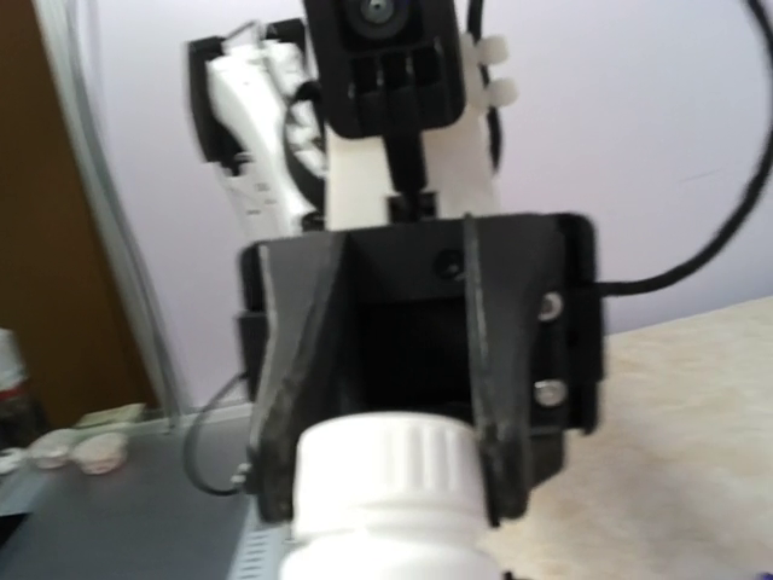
grip width for the white cap at [393, 470]: 15mm
est. length of the white cap at [393, 470]: 26mm
est. distance the white cap at [393, 470] to the small white bottle at [390, 498]: 4mm
